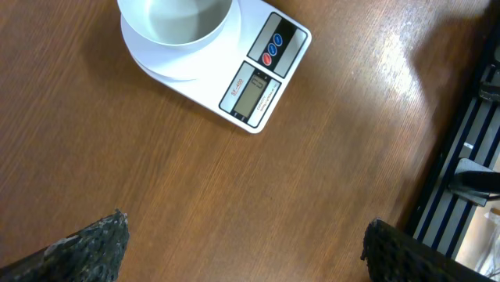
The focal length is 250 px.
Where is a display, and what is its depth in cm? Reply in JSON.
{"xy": [258, 84], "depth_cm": 31.9}
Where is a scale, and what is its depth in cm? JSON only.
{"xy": [233, 74], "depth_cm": 31.5}
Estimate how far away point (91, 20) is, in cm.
33.8
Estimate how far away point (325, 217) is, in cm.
32.9
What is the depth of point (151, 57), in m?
0.296
